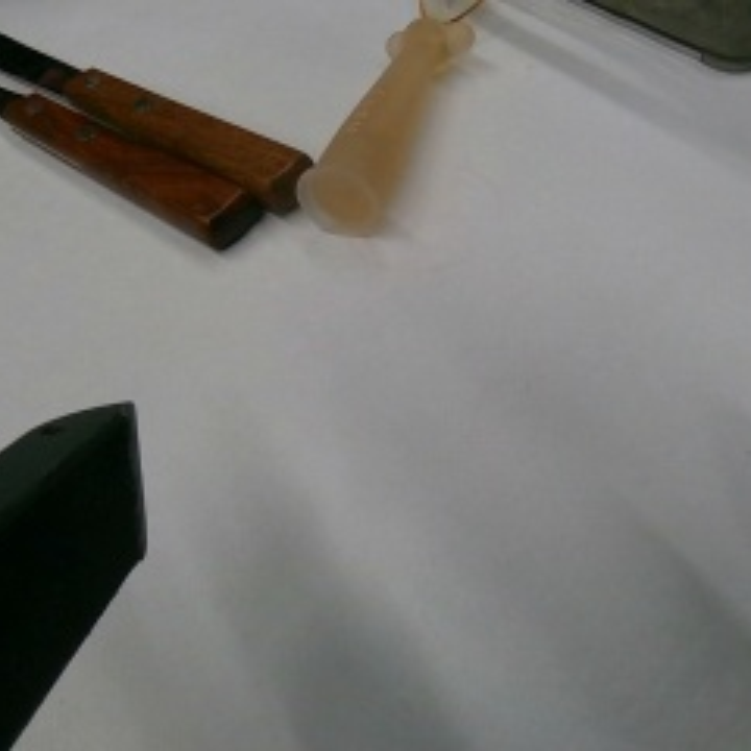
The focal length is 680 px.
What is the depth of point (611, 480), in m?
0.12
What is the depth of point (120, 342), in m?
0.16
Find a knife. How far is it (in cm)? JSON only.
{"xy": [248, 158], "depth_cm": 16.9}
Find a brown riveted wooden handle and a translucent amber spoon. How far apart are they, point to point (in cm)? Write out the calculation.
Brown riveted wooden handle: at (192, 198), depth ≈ 16.6 cm
Translucent amber spoon: at (345, 189), depth ≈ 15.8 cm
Offset across the image ≈ 3.8 cm
Depth offset = 16.6 - 15.8 = 0.8 cm
Total distance = √(offset across the image² + depth offset²) = √(3.8² + 0.8²) = 3.9 cm
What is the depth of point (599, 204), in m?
0.16
